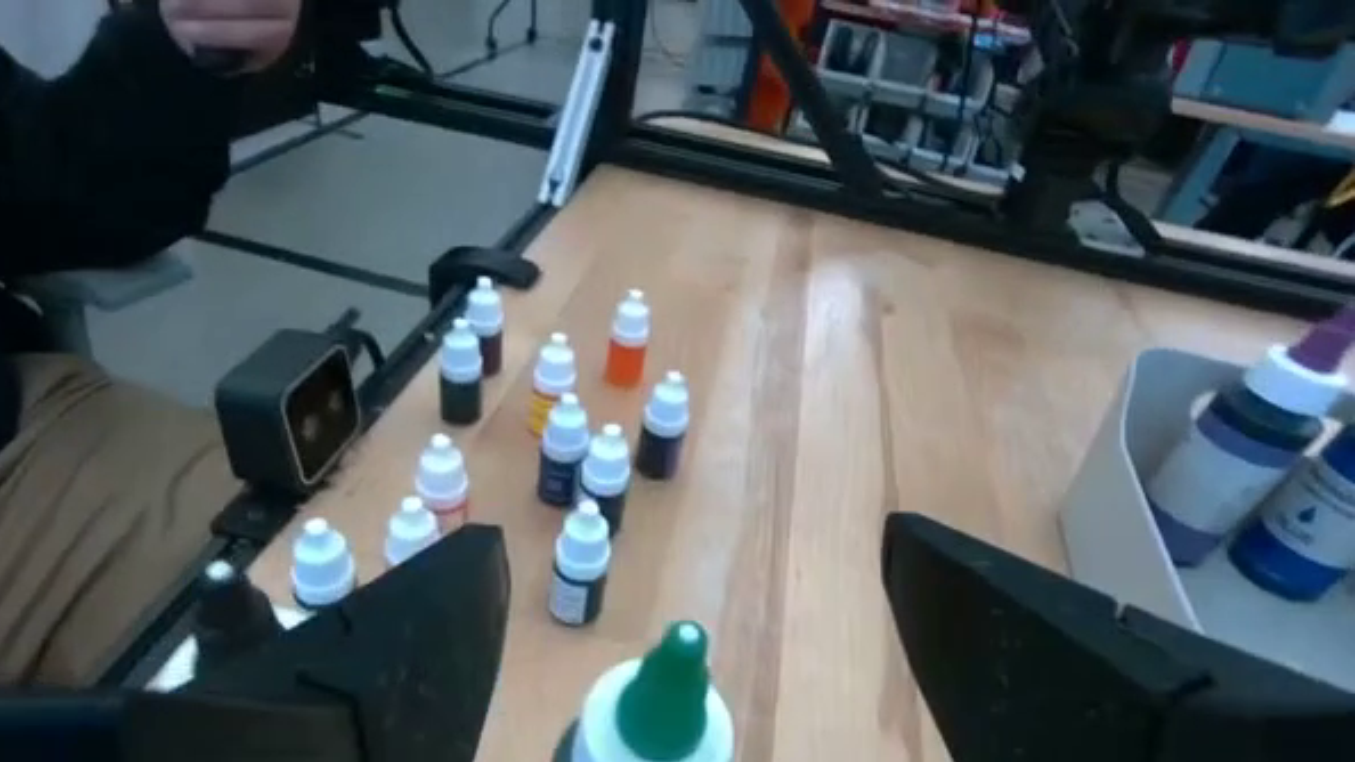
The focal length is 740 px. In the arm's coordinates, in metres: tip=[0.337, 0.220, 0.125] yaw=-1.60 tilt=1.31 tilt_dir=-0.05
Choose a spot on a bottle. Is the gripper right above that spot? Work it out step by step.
Bottle: at (642, 754)
Where the gripper would land: (686, 602)
Gap right in the picture ~ -0.005 m
Gap up in the picture ~ -0.012 m
Picture right, in the arm's axes = (cos(yaw), sin(yaw)) = (cos(-1.60), sin(-1.60)) = (-0.029, -1.000)
Picture up, in the arm's axes = (-sin(yaw), cos(yaw)) = (1.000, -0.029)
Move = gap right * picture right + gap up * picture up = -0.005 * (-0.029, -1.000) + (-0.012) * (1.000, -0.029) = (-0.012, 0.005) m
New position = tip + move = (0.337, 0.220) + (-0.012, 0.005) = (0.325, 0.225) m
Distance to move = sqrt((-0.012)**2 + 0.005**2) = 0.013 m
Lined up (within 0.02 m)? 0.013 < 0.02, so yes
